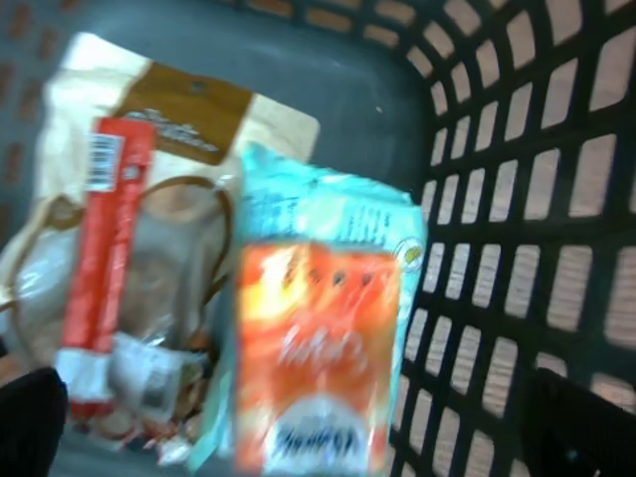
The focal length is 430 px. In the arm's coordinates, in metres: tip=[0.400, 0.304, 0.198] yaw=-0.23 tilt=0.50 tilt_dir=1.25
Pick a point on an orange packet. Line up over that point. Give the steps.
Orange packet: pixel (317, 304)
Going straight down, the gripper lands at: (274, 350)
Offset right in the picture ≈ 0.014 m
Offset up in the picture ≈ 0.016 m
Picture right, in the arm's axes = (cos(yaw), sin(yaw)) = (cos(-0.23), sin(-0.23)) = (0.974, -0.228)
Picture up, in the arm's axes = (-sin(yaw), cos(yaw)) = (0.228, 0.974)
Move = offset right · picture right + offset up · picture up = 0.014 · (0.974, -0.228) + 0.016 · (0.228, 0.974) = (0.017, 0.012) m
Target = tip + move = (0.400, 0.304) + (0.017, 0.012) = (0.417, 0.316) m
Distance to move = √(0.017² + 0.012²) = 0.021 m
Lined up before the move (within 0.02 m)? 0.021 ≥ 0.02, so no
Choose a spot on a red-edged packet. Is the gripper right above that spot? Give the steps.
Red-edged packet: pixel (122, 138)
Going straight down, the gripper lands at: (274, 350)
Offset right in the picture ≈ -0.083 m
Offset up in the picture ≈ 0.096 m
Picture right, in the arm's axes = (cos(yaw), sin(yaw)) = (cos(-0.23), sin(-0.23)) = (0.974, -0.228)
Picture up, in the arm's axes = (-sin(yaw), cos(yaw)) = (0.228, 0.974)
Move = offset right · picture right + offset up · picture up = -0.083 · (0.974, -0.228) + 0.096 · (0.228, 0.974) = (-0.059, 0.112) m
Target = tip + move = (0.400, 0.304) + (-0.059, 0.112) = (0.341, 0.416) m
Distance to move = √((-0.059)² + 0.112²) = 0.127 m
Lined up (within 0.02 m)? 0.127 ≥ 0.02, so no
